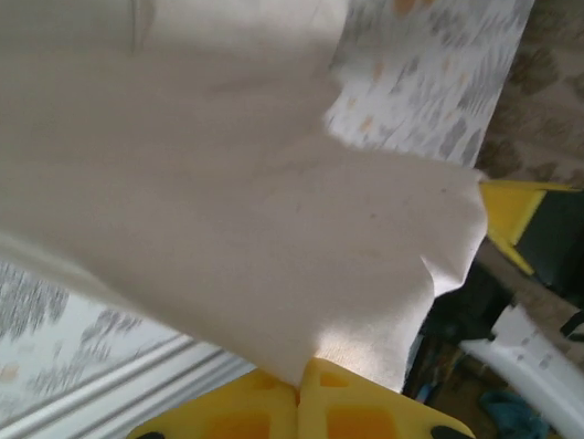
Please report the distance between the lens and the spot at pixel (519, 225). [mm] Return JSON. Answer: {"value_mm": 243}
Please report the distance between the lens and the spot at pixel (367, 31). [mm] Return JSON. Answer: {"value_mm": 339}
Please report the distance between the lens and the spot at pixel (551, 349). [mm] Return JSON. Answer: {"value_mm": 462}
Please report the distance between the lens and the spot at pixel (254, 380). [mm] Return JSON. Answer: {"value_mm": 80}
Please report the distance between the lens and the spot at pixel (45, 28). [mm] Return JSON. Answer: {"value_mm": 176}
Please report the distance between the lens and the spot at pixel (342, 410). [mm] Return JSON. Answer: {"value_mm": 71}
